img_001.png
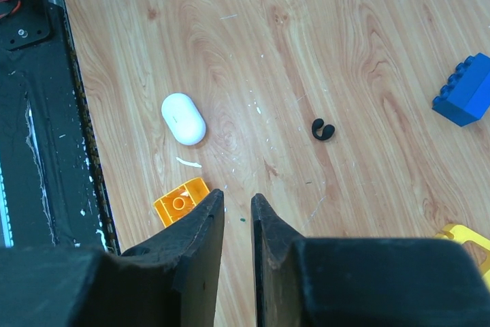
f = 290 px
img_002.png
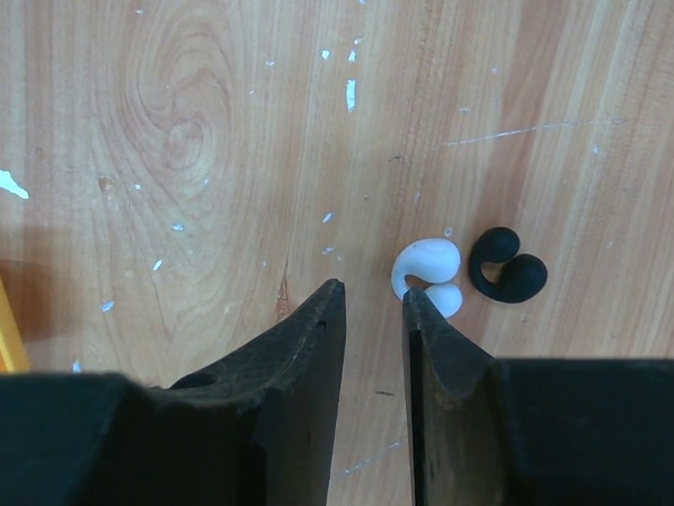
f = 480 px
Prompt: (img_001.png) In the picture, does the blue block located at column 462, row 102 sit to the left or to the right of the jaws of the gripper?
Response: right

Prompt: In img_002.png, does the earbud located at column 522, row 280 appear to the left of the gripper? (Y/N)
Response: N.

